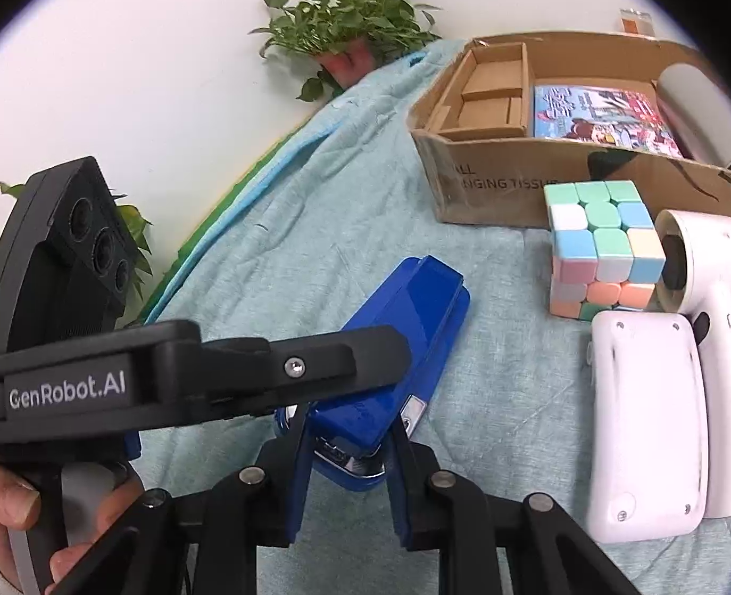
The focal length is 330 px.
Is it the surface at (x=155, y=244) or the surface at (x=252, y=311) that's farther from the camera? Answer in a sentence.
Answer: Given the surface at (x=155, y=244) and the surface at (x=252, y=311), the farther one from the lens is the surface at (x=155, y=244).
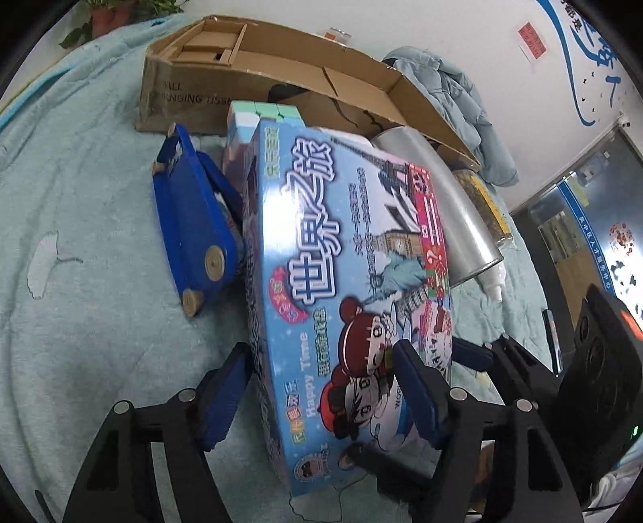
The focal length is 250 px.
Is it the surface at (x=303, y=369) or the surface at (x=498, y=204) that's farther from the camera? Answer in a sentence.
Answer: Given the surface at (x=303, y=369) and the surface at (x=498, y=204), the farther one from the lens is the surface at (x=498, y=204).
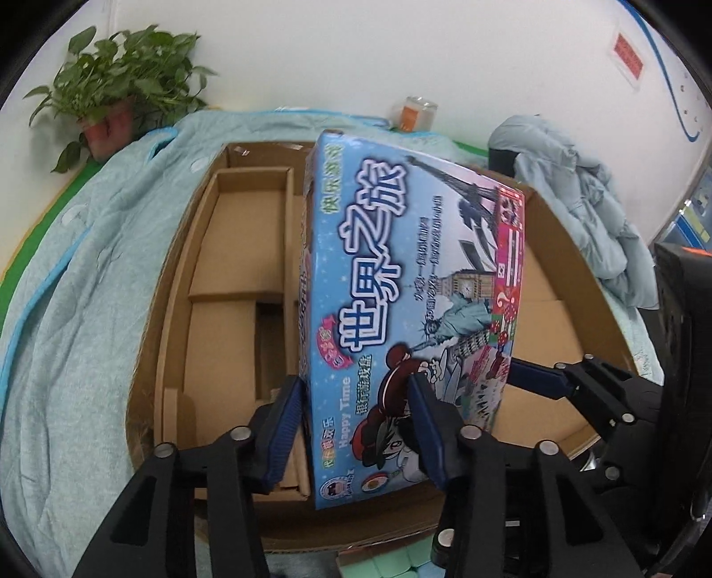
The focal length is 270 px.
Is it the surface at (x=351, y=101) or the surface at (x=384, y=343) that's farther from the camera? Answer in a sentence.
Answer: Given the surface at (x=351, y=101) and the surface at (x=384, y=343), the farther one from the lens is the surface at (x=351, y=101).
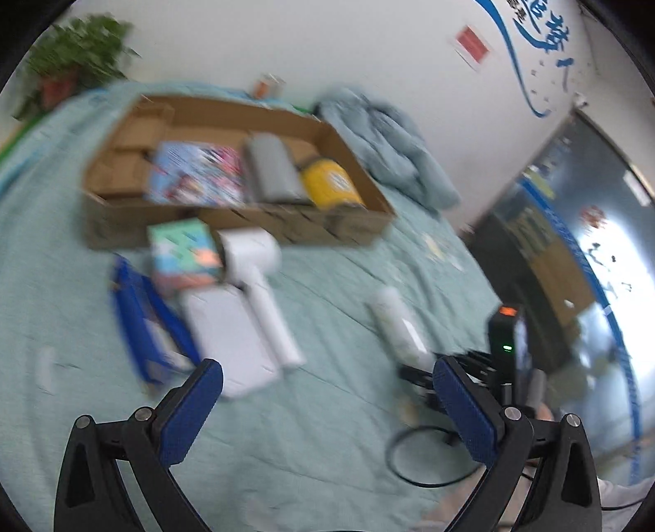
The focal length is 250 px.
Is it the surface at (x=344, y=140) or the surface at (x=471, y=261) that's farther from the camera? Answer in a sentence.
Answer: Given the surface at (x=344, y=140) and the surface at (x=471, y=261), the farther one from the lens is the surface at (x=471, y=261).
